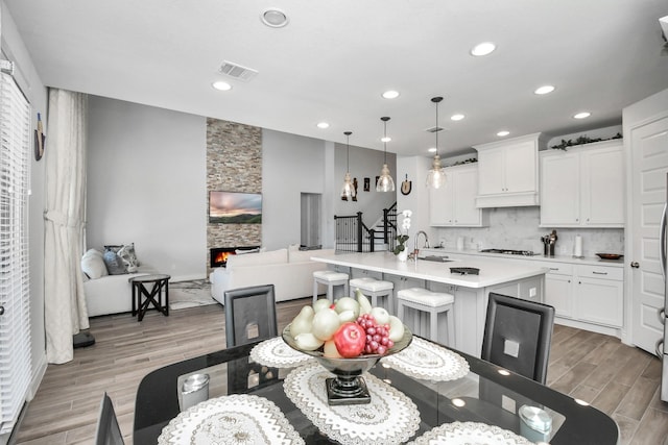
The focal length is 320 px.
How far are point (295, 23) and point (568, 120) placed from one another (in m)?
3.89

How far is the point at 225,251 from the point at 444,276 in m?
6.33

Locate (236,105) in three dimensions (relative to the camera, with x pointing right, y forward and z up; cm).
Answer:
(-110, 364, 131)

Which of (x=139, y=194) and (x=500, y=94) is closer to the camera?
(x=500, y=94)

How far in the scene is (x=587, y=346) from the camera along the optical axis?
11.8 ft

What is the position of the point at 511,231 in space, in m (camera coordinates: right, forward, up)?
(3.02, 5.51, -0.16)

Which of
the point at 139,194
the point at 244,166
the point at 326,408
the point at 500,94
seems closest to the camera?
the point at 326,408

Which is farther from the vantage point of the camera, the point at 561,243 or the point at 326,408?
the point at 561,243

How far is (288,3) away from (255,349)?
194 cm

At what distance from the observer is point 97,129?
6562mm

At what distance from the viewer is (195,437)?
0.88m

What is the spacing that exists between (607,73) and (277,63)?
2891 mm

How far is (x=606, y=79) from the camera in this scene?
2.99 m

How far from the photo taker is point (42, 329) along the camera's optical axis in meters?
2.95

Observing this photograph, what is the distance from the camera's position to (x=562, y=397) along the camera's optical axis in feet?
3.62

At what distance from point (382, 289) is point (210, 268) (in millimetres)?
5547

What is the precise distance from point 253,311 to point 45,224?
8.60 feet

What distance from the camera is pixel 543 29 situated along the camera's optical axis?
2191 millimetres

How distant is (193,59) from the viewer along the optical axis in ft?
8.52

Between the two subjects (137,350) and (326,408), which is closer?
(326,408)

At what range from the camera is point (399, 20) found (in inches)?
81.7

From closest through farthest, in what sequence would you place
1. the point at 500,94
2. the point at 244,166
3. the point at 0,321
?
the point at 0,321, the point at 500,94, the point at 244,166

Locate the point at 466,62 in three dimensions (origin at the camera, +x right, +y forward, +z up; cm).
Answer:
(107, 263, 130)
